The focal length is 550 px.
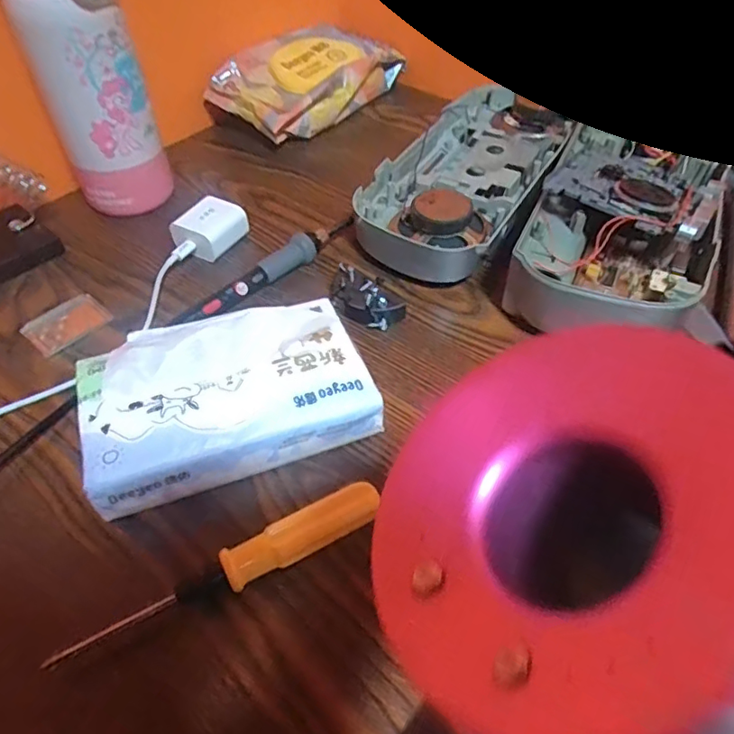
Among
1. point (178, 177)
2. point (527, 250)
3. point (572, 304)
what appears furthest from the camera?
point (178, 177)

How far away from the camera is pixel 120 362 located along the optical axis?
11.98 inches

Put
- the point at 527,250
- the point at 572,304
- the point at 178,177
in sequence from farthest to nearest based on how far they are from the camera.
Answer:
the point at 178,177 > the point at 527,250 > the point at 572,304

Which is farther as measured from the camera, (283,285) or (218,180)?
(218,180)

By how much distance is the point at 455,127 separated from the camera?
517 mm

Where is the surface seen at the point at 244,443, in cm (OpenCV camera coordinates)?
(-6.2, 3.9, 28.0)

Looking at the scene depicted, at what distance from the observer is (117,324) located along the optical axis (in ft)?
1.258

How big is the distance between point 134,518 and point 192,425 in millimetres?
62

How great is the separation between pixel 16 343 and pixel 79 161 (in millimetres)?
145

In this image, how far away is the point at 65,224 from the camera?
43.2cm

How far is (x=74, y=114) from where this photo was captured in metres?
0.381

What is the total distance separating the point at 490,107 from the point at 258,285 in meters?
0.309

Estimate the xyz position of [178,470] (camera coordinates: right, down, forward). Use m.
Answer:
(-0.092, 0.051, 0.271)

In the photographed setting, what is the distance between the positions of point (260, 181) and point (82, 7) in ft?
0.606

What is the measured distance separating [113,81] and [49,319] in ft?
0.543

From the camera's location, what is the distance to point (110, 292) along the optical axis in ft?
1.284

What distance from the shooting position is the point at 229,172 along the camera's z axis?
0.497m

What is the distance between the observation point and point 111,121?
0.384 metres

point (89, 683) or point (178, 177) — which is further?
point (178, 177)

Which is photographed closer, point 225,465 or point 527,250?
point 225,465

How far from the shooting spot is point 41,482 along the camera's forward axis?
30.3 centimetres

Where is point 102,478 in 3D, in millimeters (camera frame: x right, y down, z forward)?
(-124, 52, 260)

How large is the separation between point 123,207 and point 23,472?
0.736ft
